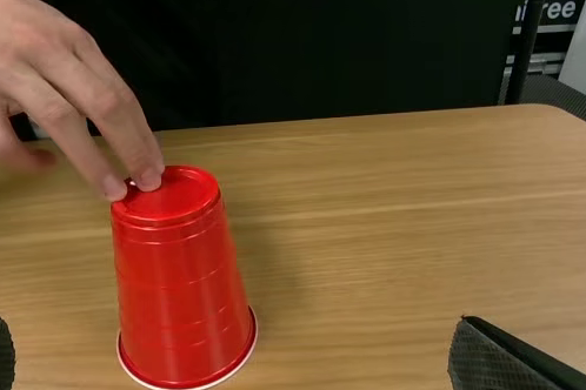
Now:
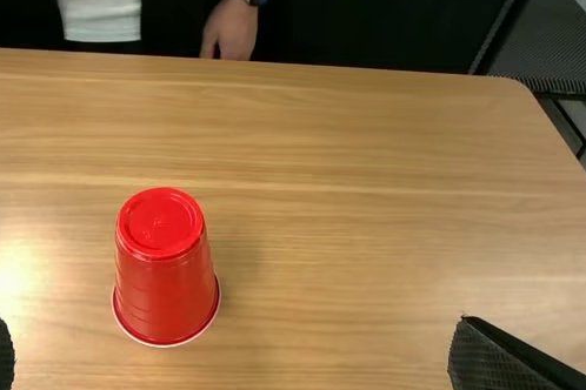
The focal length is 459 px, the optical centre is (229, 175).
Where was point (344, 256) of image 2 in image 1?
[405, 271]
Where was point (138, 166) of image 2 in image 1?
hidden
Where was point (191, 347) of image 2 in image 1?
[223, 389]
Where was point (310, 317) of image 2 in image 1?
[378, 340]
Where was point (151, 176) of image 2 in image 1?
hidden
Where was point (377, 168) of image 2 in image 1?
[418, 187]
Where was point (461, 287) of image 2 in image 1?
[568, 286]
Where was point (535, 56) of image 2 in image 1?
hidden
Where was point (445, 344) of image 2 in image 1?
[577, 353]
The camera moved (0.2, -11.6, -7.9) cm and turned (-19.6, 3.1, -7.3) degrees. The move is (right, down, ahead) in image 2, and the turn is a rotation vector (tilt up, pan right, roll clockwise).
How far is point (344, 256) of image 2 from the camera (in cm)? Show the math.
In image 1: (405, 271)
Lens distortion: small
With the camera's turn undone = (405, 271) rotated by (19.6, -3.1, 7.3) degrees = (371, 132)
Parallax in y = 132 - 256 = -124 px
Pixels from centre = 132 - 175 = -43 px
Depth = (focal length * move down - pixels from centre * move ahead) / parallax = (459 * (-11.6) - (-43) * (-7.9)) / (-124) = (-5324.4 - 339.7) / (-124) = -5664.1 / (-124) = 45.7 cm
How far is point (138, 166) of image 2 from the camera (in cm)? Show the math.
In image 1: hidden, so can't triangulate
Depth ~ 51.2 cm
